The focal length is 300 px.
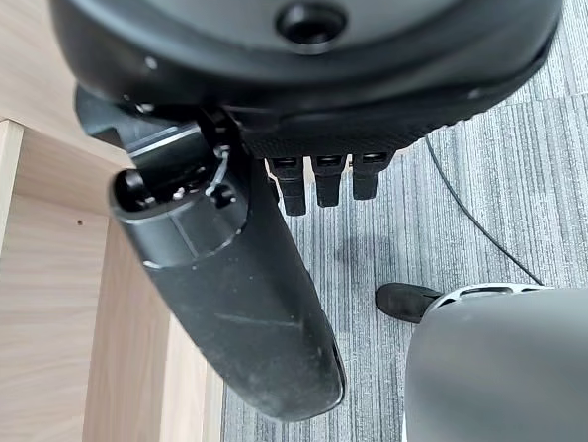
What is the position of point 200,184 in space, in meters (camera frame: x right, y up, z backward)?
(-0.021, 0.008, -0.067)

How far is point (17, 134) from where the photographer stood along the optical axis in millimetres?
314

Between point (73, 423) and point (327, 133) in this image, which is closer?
point (327, 133)

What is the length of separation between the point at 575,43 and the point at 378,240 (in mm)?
519

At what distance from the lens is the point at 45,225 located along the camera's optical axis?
0.590 metres

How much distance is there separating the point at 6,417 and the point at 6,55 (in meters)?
0.624

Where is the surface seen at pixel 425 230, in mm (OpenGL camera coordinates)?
(256, -19, -583)

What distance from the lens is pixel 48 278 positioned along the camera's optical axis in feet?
1.952

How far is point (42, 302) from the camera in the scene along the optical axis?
1.905ft

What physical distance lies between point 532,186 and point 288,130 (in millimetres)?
648

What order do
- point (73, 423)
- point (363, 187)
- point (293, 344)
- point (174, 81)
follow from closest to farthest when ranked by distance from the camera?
point (174, 81) → point (293, 344) → point (363, 187) → point (73, 423)

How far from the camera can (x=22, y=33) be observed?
22.3 cm

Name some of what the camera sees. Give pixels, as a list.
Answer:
- carpeted floor (531,190)

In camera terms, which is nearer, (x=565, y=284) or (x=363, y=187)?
(x=363, y=187)

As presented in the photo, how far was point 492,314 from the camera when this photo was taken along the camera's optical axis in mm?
153

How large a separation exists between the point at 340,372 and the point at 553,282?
582mm

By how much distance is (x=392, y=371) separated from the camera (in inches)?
21.66

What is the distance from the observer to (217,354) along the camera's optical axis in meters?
0.081
